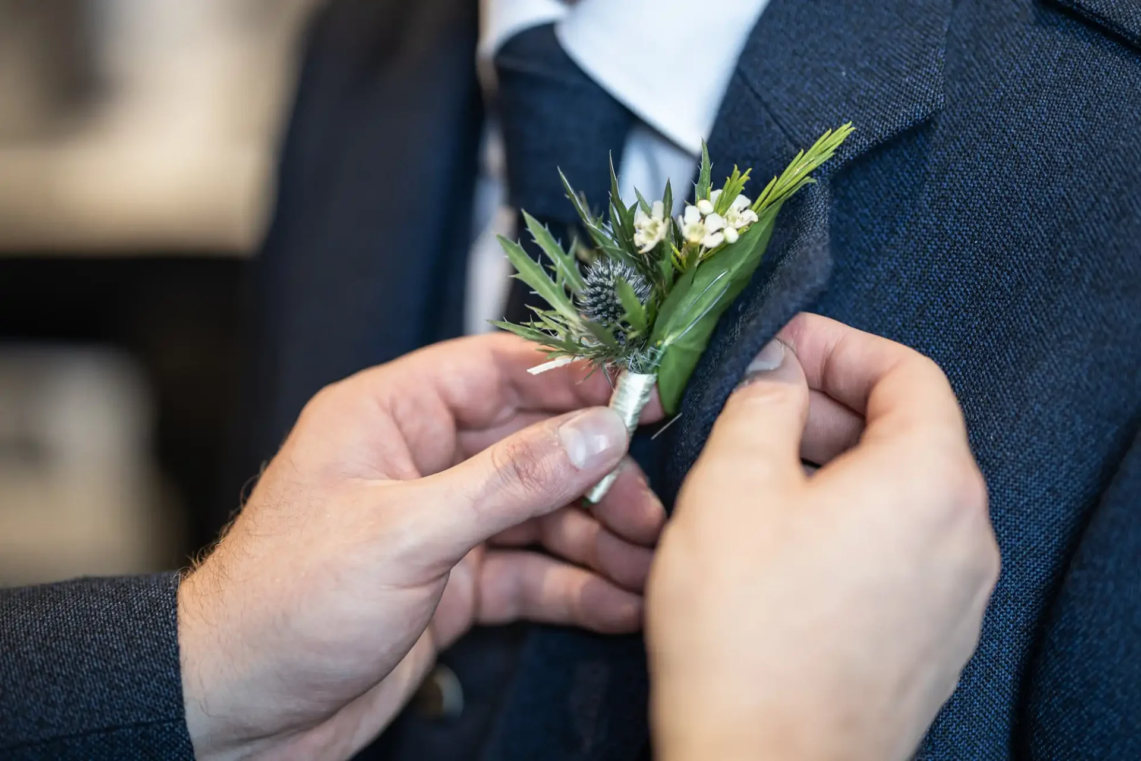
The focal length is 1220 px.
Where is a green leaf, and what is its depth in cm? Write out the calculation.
Pixel: (703, 307)
Opposite edges: (662, 403), (778, 207)
Size in the image = sqrt((778 - 662)^2 + (403 - 207)^2) = 228 px
Real size: about 7.0 cm
Distance = focal length * real size / size in the image = 1220 * 7.0 / 228 = 37.5 cm
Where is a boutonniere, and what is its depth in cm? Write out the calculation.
Pixel: (653, 281)
Opposite edges: (533, 370), (848, 123)
Size in the image = sqrt((848 - 533)^2 + (370 - 123)^2) = 400 px
Real size: about 12.3 cm
Distance = focal length * real size / size in the image = 1220 * 12.3 / 400 = 37.5 cm
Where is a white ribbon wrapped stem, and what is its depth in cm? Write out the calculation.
Pixel: (629, 413)
Opposite edges: (596, 503), (640, 373)
Size in the image = sqrt((640 - 596)^2 + (503 - 373)^2) = 137 px
Real size: about 4.4 cm
Distance = focal length * real size / size in the image = 1220 * 4.4 / 137 = 39.2 cm
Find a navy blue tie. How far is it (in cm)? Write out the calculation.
Pixel: (552, 138)
Opposite edges: (528, 318), (552, 27)
Size in the image = sqrt((552 - 528)^2 + (318 - 27)^2) = 292 px
Real size: about 11.3 cm
Distance = focal length * real size / size in the image = 1220 * 11.3 / 292 = 47.2 cm
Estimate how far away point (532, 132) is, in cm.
47.4
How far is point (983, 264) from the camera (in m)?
0.39
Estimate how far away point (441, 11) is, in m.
0.59
